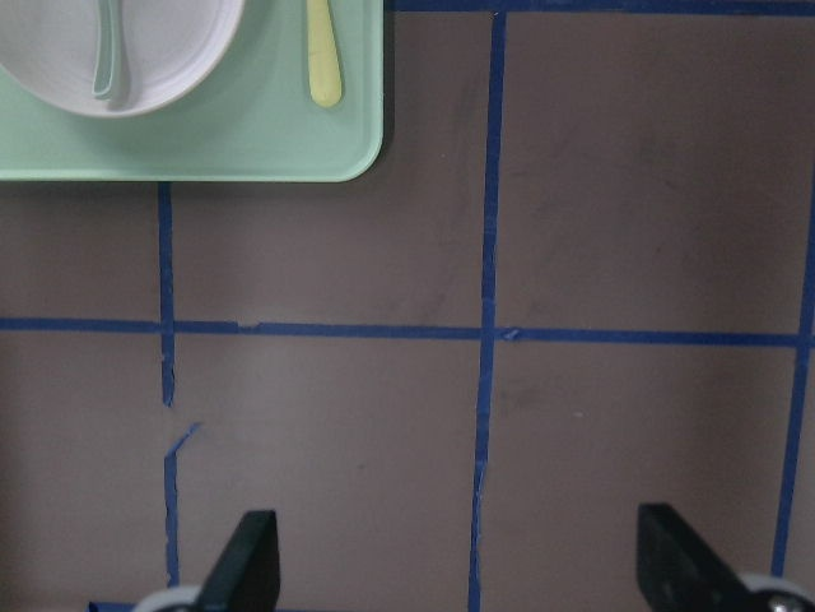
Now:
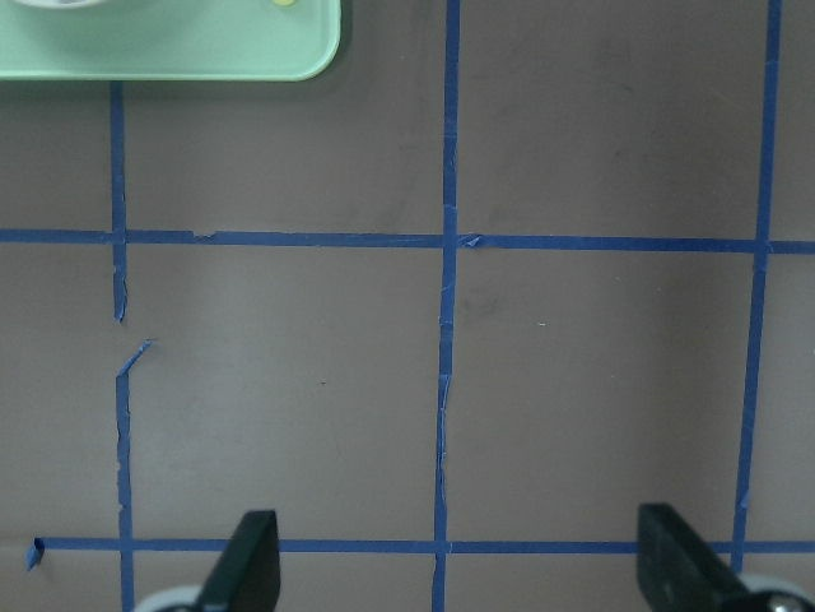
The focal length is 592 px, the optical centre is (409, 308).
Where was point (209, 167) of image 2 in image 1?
[253, 261]
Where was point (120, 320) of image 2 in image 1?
[168, 405]
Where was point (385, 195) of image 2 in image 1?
[424, 289]
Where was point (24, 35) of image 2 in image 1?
[76, 134]
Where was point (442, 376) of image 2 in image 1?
[478, 463]
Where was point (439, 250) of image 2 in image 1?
[478, 342]
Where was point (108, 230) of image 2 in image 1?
[157, 320]
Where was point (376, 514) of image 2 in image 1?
[412, 591]
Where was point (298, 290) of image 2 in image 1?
[339, 379]
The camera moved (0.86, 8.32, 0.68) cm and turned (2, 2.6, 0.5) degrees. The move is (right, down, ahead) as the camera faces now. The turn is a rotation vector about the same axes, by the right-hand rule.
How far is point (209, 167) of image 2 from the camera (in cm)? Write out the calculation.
Same point in image 1: (253, 261)
Lens distortion: small
Corrected for the turn = (253, 261) rotated by (-2, -2.6, -0.5) degrees = (224, 283)
Disparity in y = 283 - 167 = 116 px
Pixels from centre = 283 - 308 = -25 px
Depth = (focal length × move down - pixels from centre × move ahead) / disparity = (592 × 8.32 - (-25) × 0.68) / 116 = (4925.44 - (-17)) / 116 = 4942.44 / 116 = 42.6 cm
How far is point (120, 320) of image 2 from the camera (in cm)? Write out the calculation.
Same point in image 1: (168, 405)
Lens distortion: small
Corrected for the turn = (168, 405) rotated by (-2, -2.6, -0.5) degrees = (135, 431)
Disparity in y = 431 - 320 = 111 px
Pixels from centre = 431 - 308 = 123 px
Depth = (focal length × move down - pixels from centre × move ahead) / disparity = (592 × 8.32 - 123 × 0.68) / 111 = (4925.44 - 83.64) / 111 = 4841.8 / 111 = 43.6 cm
